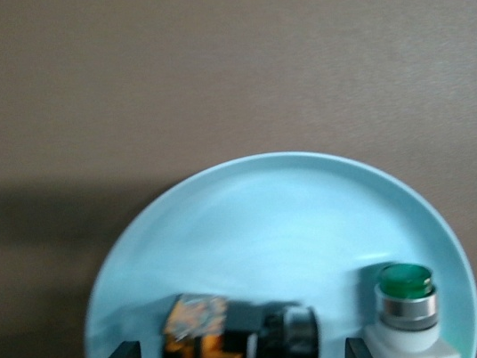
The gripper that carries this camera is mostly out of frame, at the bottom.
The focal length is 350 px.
Question: tool tip to the light blue plate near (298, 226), in tool frame
[a] 3 cm left, then 6 cm down, then 1 cm forward [b] 3 cm right, then 6 cm up, then 1 cm forward [c] 3 cm right, then 6 cm down, then 1 cm forward [d] 3 cm left, then 6 cm up, then 1 cm forward
Answer: b

